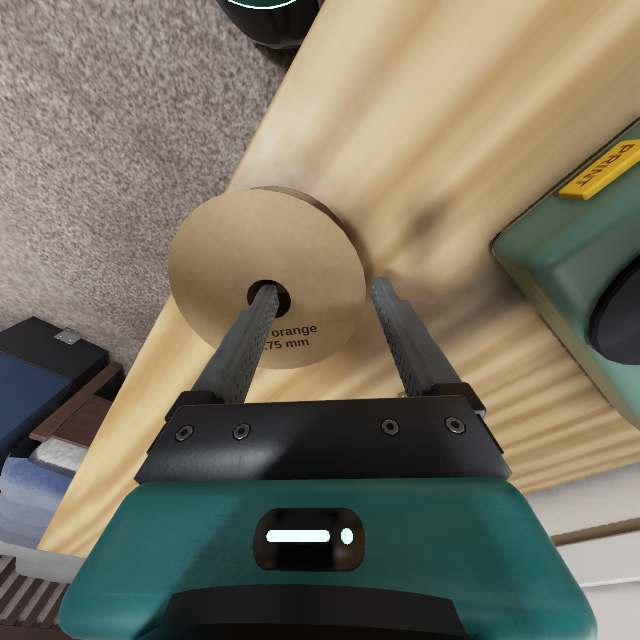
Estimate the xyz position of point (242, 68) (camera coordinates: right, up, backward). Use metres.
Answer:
(-0.227, 0.737, -0.663)

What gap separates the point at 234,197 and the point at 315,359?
131 millimetres

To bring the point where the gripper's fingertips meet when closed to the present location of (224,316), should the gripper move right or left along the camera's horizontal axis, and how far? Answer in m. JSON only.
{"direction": "left", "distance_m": 0.076}

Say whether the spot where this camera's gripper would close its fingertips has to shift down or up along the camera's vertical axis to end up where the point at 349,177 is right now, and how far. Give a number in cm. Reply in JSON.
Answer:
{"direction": "up", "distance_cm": 8.0}

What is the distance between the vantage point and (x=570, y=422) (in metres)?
0.306

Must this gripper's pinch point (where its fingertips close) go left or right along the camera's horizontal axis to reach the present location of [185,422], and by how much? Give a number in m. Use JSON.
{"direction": "left", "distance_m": 0.039}

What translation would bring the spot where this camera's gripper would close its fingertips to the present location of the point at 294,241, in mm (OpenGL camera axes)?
(-19, 28, 25)

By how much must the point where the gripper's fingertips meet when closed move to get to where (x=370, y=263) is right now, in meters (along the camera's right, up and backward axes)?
(0.040, 0.027, -0.027)

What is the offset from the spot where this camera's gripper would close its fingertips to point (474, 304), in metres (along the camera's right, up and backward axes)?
(0.143, -0.007, -0.046)

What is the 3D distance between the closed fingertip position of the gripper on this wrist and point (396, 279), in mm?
75

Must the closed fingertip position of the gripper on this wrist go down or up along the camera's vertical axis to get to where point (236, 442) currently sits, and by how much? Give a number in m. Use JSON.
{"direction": "down", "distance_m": 0.051}

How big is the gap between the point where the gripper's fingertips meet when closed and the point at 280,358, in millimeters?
72

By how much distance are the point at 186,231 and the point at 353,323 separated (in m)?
0.127

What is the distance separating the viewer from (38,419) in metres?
1.026

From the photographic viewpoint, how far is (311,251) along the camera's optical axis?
0.145m

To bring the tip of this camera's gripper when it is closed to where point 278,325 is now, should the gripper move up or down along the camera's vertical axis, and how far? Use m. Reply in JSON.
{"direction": "down", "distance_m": 0.026}

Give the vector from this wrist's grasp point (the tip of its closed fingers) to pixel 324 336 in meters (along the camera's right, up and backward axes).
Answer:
(0.001, -0.034, -0.014)

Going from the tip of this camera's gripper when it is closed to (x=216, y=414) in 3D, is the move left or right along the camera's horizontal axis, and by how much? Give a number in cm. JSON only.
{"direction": "left", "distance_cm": 3.1}

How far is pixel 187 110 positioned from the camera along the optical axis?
0.715 m

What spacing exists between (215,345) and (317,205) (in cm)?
13.8
